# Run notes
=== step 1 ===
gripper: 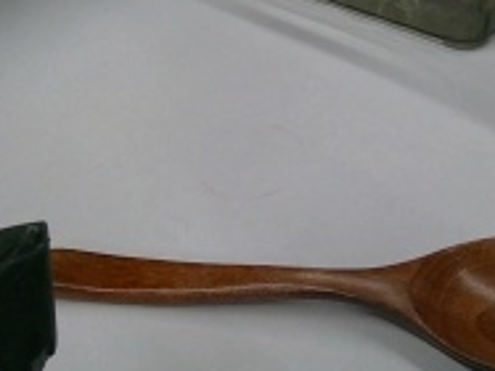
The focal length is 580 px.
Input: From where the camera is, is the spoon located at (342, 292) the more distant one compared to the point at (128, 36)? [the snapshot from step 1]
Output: no
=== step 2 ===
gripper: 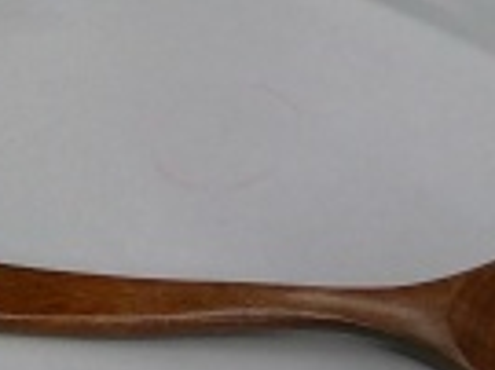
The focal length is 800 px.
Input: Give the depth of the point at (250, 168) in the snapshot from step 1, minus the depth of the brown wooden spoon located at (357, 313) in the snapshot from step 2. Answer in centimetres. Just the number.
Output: 5.7
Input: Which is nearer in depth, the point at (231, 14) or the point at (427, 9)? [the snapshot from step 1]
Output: point at (427, 9)
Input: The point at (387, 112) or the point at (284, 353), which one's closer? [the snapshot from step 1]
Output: point at (284, 353)
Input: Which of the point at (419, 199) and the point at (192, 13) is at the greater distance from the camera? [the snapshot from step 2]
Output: point at (192, 13)
